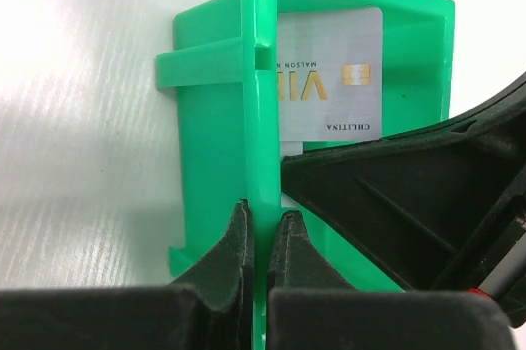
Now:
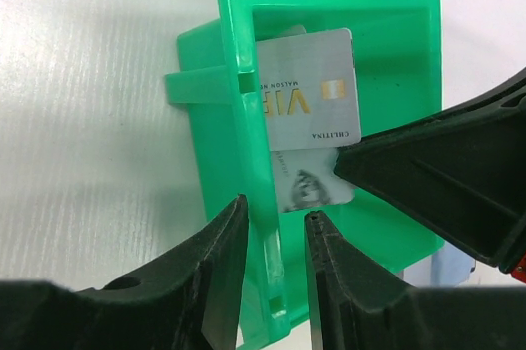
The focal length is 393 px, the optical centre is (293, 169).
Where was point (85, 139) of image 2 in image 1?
[76, 145]
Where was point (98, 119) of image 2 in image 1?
[93, 125]
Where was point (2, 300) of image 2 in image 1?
on the gripper
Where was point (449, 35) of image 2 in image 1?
hidden
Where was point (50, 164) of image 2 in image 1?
[32, 170]
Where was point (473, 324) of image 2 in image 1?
on the gripper
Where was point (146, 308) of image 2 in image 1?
on the gripper
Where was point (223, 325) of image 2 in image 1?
on the gripper
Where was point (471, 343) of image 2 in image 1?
on the gripper
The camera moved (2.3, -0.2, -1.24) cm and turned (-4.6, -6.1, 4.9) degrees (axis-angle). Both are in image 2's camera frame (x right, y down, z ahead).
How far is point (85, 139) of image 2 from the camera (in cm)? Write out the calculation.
In image 1: (76, 145)
Lens distortion: small
Without the rotation = (76, 145) rotated by (4.6, 6.1, -4.9) degrees = (124, 131)
Shift in x = 124 − 85 = 39 px
Pixels from centre = 124 − 293 = -169 px
Depth = (focal length × move right − pixels from centre × move ahead) ÷ shift = (393 × 2.3 − (-169) × (-1.24)) ÷ 39 = (903.9 − 209.56) ÷ 39 = 694.34 ÷ 39 = 17.8 cm
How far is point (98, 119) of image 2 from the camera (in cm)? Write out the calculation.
In image 1: (93, 125)
Lens distortion: small
Without the rotation = (93, 125) rotated by (4.6, 6.1, -4.9) degrees = (137, 111)
Shift in x = 137 − 98 = 39 px
Pixels from centre = 137 − 293 = -156 px
Depth = (focal length × move right − pixels from centre × move ahead) ÷ shift = (393 × 2.3 − (-156) × (-1.24)) ÷ 39 = (903.9 − 193.44) ÷ 39 = 710.46 ÷ 39 = 18.2 cm
